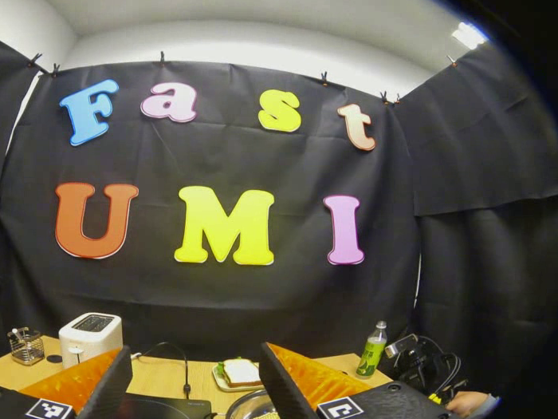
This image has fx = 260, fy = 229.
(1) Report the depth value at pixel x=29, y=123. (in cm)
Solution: Depth: 60.3 centimeters.
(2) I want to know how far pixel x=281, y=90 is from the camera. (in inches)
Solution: About 43.6 inches.
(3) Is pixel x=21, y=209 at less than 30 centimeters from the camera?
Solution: no
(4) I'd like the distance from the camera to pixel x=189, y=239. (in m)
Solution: 0.792 meters from the camera.
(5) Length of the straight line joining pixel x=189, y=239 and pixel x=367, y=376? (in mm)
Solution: Around 750 millimeters, point to point.
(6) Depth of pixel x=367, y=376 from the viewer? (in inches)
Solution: That's 21.5 inches.
